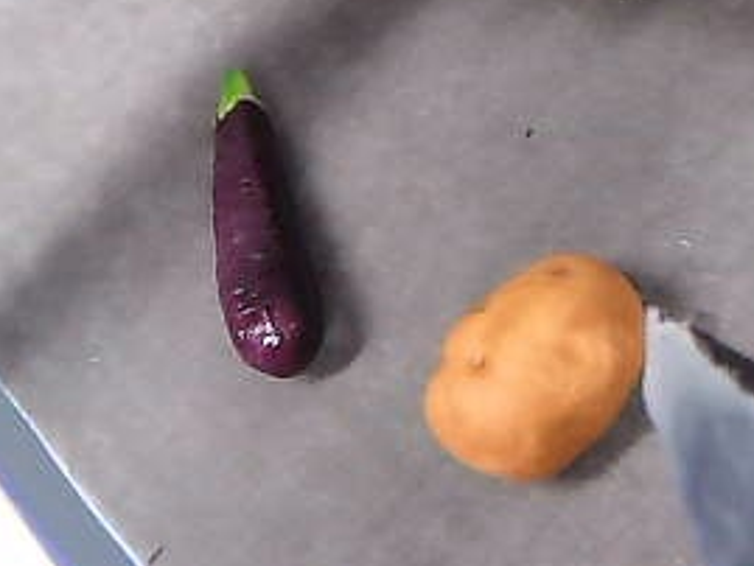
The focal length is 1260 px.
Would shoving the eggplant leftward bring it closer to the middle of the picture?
no
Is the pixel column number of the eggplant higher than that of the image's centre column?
no
